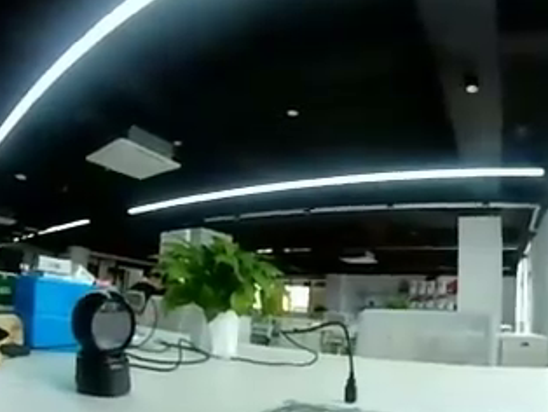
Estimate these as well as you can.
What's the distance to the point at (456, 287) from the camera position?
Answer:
474.3 cm.
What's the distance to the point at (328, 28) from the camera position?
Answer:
242.0 cm.
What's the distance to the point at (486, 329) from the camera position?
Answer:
91.7 cm.
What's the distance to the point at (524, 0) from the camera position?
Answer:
171.1 cm.
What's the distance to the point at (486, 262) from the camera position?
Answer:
462.1 cm.
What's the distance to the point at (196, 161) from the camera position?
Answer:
453.5 cm.
